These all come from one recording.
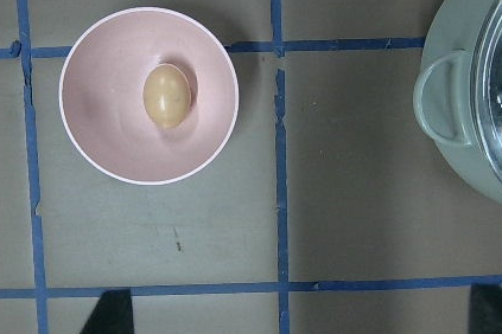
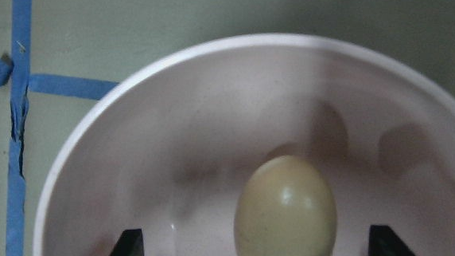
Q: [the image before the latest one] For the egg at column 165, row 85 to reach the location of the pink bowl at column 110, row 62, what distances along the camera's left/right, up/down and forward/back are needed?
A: Left 5.2 centimetres, then up 2.2 centimetres, then forward 1.6 centimetres
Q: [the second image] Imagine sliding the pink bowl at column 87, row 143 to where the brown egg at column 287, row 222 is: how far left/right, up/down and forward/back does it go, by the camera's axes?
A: Right 6.9 centimetres, then down 3.3 centimetres, then forward 2.4 centimetres
